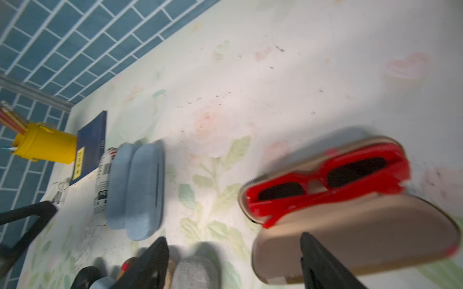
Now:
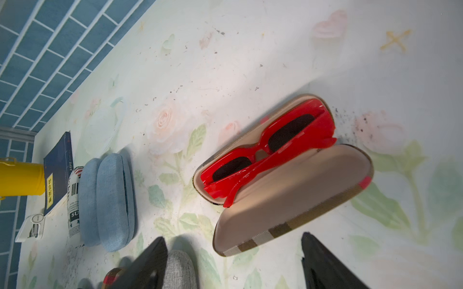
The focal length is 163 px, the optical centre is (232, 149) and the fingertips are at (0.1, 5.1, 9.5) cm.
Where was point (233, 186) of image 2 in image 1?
[279, 210]
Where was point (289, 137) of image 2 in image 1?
[353, 175]
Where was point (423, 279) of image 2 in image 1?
out of view
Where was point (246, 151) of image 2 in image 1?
[300, 177]
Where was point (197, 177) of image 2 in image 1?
[243, 192]
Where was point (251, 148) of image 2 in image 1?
[306, 175]
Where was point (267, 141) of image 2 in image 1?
[327, 173]
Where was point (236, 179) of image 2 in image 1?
[285, 204]
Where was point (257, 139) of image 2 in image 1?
[315, 168]
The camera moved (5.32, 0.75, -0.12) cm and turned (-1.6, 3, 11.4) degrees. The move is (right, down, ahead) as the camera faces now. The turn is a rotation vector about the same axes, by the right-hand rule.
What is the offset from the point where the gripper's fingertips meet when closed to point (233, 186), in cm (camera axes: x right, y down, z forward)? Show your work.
In image 1: (279, 210)
Lens distortion: small
Without the rotation = (279, 210) rotated by (1.6, -3, -11.4) degrees = (280, 195)
Parallax in x = 280 - 233 = 47 px
Pixels from centre = 280 - 232 = 48 px
Depth = (focal length * move right - pixels from centre * move ahead) / parallax = (163 * 5.32 - 48 * (-0.12)) / 47 = (867.16 - (-5.76)) / 47 = 872.92 / 47 = 18.6 cm
Right of the camera ~ 0.0 cm
Down from the camera ~ 4.0 cm
From the fingertips = (right, down, depth) - fingertips = (0.0, 4.0, 18.6) - (0.1, 5.1, 9.5) = (-0.1, -1.1, 9.1) cm
Would closing now pinch that exact spot? no
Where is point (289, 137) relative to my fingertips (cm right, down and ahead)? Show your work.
In image 1: (353, 175)
Lens distortion: small
Without the rotation = (353, 175) rotated by (1.6, -3, -11.4) degrees = (342, 147)
Parallax in x = 342 - 289 = 53 px
Pixels from centre = 342 - 232 = 110 px
Depth = (focal length * move right - pixels from centre * move ahead) / parallax = (163 * 5.32 - 110 * (-0.12)) / 53 = (867.16 - (-13.2)) / 53 = 880.36 / 53 = 16.6 cm
Right of the camera ~ 5.7 cm
Down from the camera ~ -1.1 cm
From the fingertips = (right, down, depth) - fingertips = (5.7, -1.1, 16.6) - (0.1, 5.1, 9.5) = (5.6, -6.2, 7.1) cm
Would closing now pinch that exact spot? no
